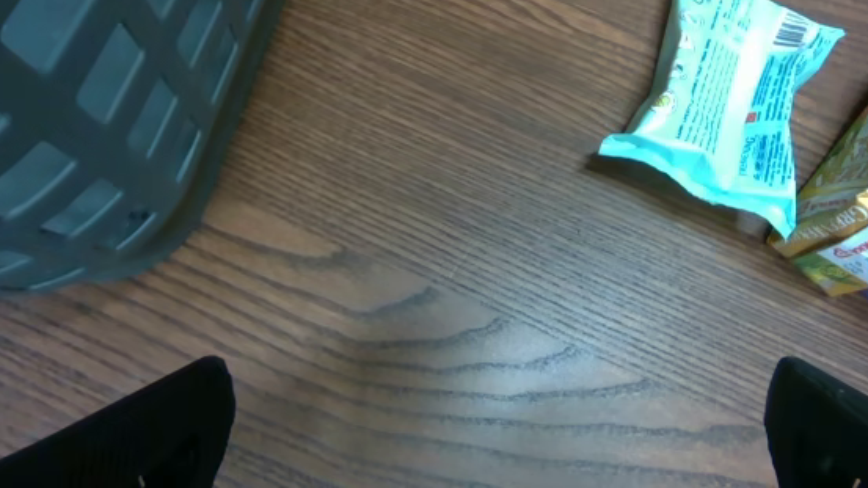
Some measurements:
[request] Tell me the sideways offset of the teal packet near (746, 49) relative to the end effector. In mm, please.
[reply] right 118 mm
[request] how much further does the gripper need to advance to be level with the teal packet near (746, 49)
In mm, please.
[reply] 172 mm
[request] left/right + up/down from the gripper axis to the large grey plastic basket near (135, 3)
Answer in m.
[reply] left 0.085 m / up 0.063 m
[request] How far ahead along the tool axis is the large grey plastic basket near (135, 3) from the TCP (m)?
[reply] 0.060 m
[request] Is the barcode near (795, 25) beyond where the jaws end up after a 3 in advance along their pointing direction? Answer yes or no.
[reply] yes
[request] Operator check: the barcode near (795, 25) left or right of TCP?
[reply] right
